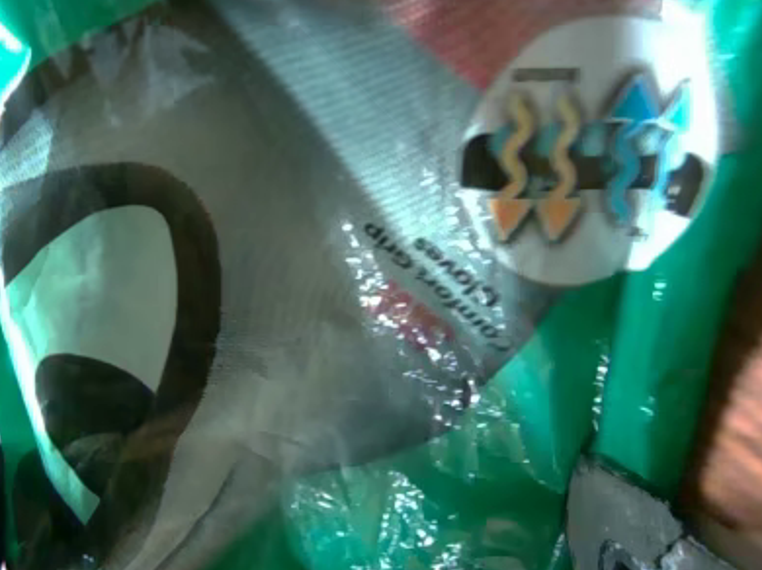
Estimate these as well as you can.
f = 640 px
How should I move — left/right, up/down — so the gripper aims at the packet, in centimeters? Right: 0.9 centimeters, up: 5.0 centimeters
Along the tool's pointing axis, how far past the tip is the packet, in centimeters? 0.6 centimeters
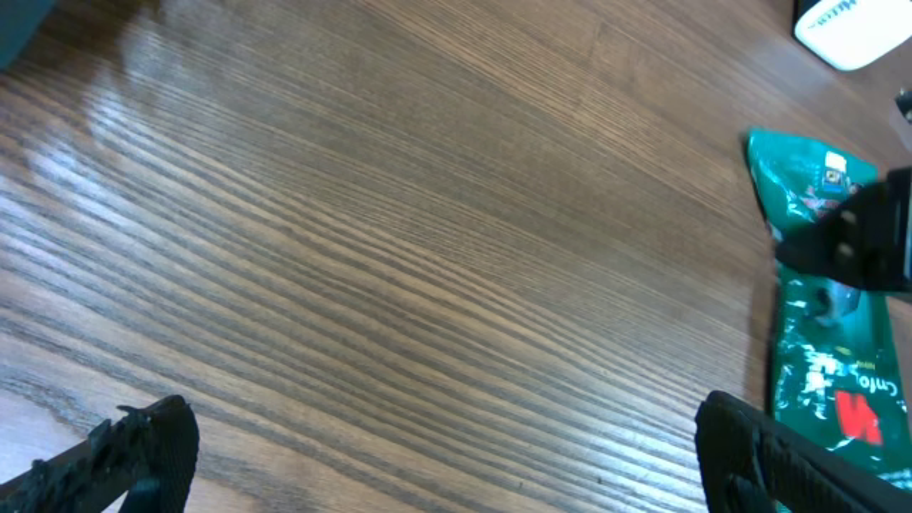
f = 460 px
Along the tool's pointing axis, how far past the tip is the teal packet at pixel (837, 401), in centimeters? 17.3 centimeters
